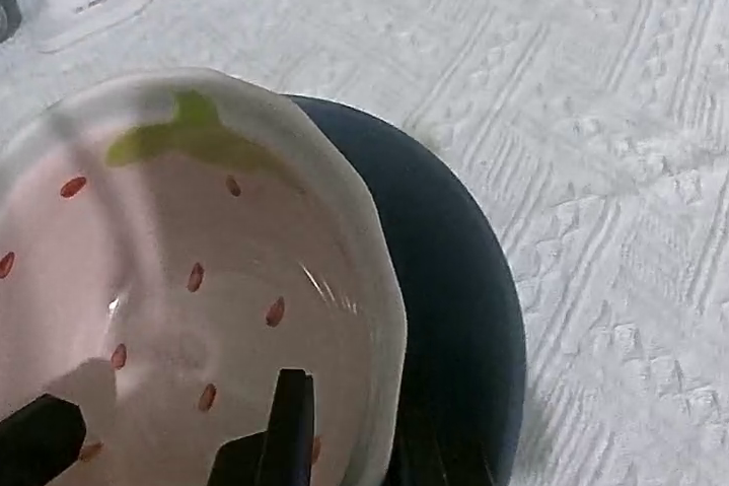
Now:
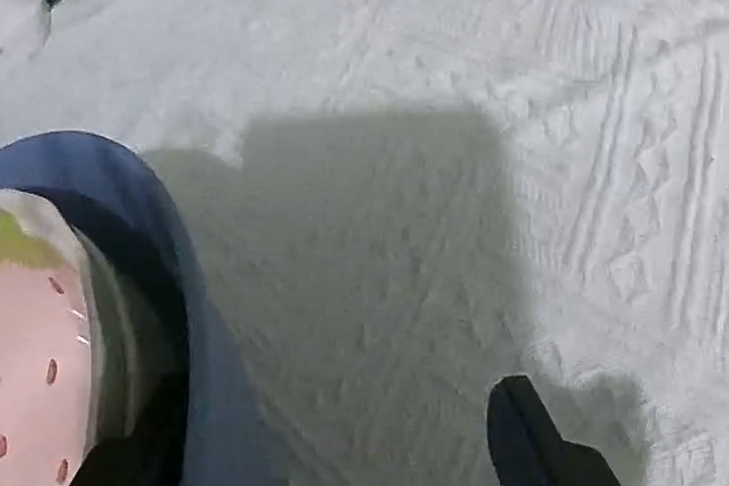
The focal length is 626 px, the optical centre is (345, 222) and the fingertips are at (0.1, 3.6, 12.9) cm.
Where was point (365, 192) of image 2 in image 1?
[521, 209]
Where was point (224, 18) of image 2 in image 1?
[366, 20]
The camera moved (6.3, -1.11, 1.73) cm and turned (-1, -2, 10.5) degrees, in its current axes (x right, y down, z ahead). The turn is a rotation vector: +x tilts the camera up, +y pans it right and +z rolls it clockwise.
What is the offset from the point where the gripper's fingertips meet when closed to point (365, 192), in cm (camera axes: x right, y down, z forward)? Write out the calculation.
Match in image 1: (521, 209)
Lens distortion: small
Corrected for the turn = (521, 209) rotated by (1, 2, -10.5) degrees = (538, 164)
Disparity in x = 538 − 365 = 173 px
Pixels from centre = 538 − 345 = 193 px
Depth = (focal length × move right − pixels from centre × move ahead) / disparity = (626 × 6.3 − 193 × 1.73) / 173 = (3943.8 − 333.89) / 173 = 3609.91 / 173 = 20.9 cm
Right of the camera = (x − centre x) × depth / focal length = (365 − 345) × 20.9 / 626 = 0.7 cm
Down from the camera = (y − centre y) × depth / focal length = (192 − 222) × 20.9 / 626 = -1.0 cm
From the fingertips = (right, down, depth) − fingertips = (0.7, -1.0, 20.9) − (0.1, 3.6, 12.9) = (0.6, -4.6, 8.0) cm
Is that point where the fingertips would close? no
